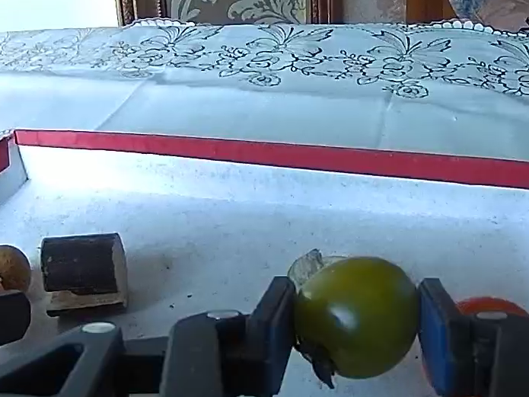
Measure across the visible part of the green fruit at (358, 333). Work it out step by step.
Real size ≈ 3.0 cm
Edge pixels: (351, 256), (363, 379)
Size in the image = sqrt((363 - 351)^2 + (379 - 256)^2) = 124 px
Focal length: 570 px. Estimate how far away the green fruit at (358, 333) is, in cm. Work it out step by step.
Distance = focal length * real size / size in the image = 570 * 3.0 / 124 = 13.8 cm
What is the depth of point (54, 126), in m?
0.39
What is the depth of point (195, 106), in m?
0.41
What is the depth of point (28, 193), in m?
0.30
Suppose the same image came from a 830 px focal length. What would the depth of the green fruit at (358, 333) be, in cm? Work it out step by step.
Distance = focal length * real size / size in the image = 830 * 3.0 / 124 = 20.1 cm
